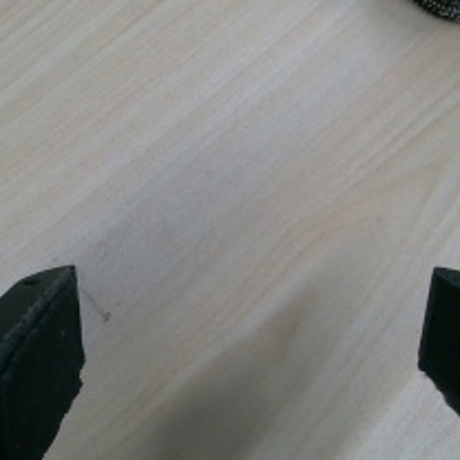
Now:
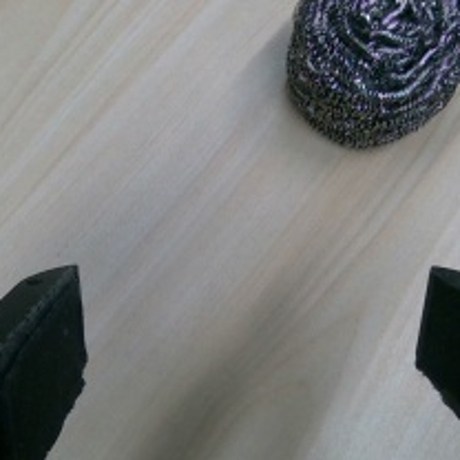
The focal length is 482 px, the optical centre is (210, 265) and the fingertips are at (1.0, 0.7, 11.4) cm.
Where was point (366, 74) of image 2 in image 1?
out of view
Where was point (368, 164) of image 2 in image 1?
[457, 38]
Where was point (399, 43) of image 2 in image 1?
out of view
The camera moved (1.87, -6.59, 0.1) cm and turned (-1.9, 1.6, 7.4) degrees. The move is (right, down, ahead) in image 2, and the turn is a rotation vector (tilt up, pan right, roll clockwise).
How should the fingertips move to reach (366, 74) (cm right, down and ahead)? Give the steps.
In image 1: out of view, so can't triangulate
Estimated depth ≈ 14.6 cm
Right of the camera = (x − centre x) × depth / focal length = (366 − 210) × 14.6 / 482 = 4.7 cm
Down from the camera = (y − centre y) × depth / focal length = (74 − 265) × 14.6 / 482 = -5.8 cm
Offset = (right, down, depth) − fingertips = (4.7, -5.8, 14.6) − (1.0, 0.7, 11.4) = (3.7, -6.5, 3.2) cm
Would closing now pinch that exact spot? no
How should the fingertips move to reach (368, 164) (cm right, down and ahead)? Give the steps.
In image 1: (457, 38)
Lens distortion: small
Without the rotation = (457, 38) rotated by (1.9, -1.6, -7.4) degrees = (412, -8)
Disparity in y = -8 − 164 = -172 px
Pixels from centre = -8 − 265 = -273 px
Depth = (focal length × move down − pixels from centre × move ahead) / disparity = (482 × (-6.59) − (-273) × 0.1) / (-172) = (-3176.38 − (-27.3)) / (-172) = -3149.08 / (-172) = 18.3 cm
Right of the camera = (x − centre x) × depth / focal length = (368 − 210) × 18.3 / 482 = 6.0 cm
Down from the camera = (y − centre y) × depth / focal length = (164 − 265) × 18.3 / 482 = -3.8 cm
Offset = (right, down, depth) − fingertips = (6.0, -3.8, 18.3) − (1.0, 0.7, 11.4) = (5.0, -4.5, 6.9) cm
Would closing now pinch that exact spot? no
